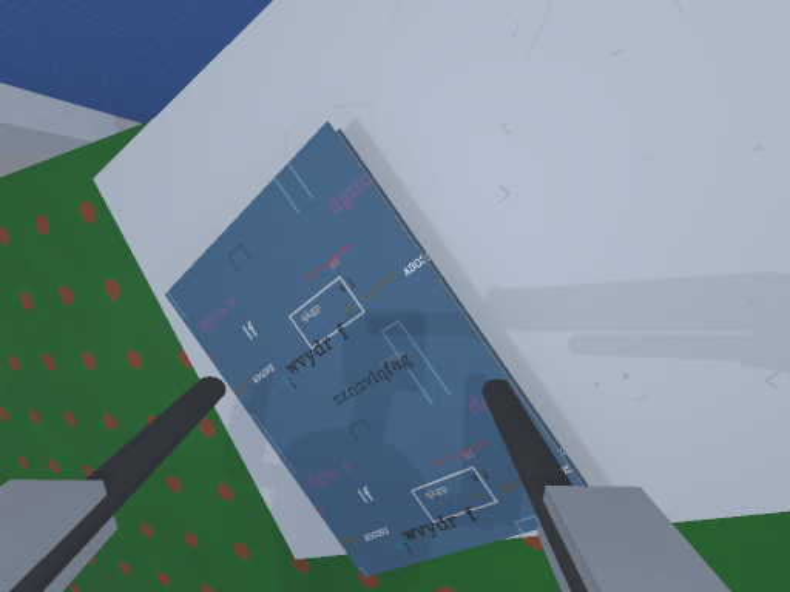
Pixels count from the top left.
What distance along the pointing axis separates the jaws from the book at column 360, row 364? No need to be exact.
4 centimeters
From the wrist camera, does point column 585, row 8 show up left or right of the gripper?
Right
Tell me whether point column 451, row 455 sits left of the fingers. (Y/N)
N
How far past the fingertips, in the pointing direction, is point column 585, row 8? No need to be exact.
4 centimeters
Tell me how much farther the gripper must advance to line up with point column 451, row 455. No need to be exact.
3 centimeters
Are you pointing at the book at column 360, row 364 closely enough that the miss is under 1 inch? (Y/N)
Y
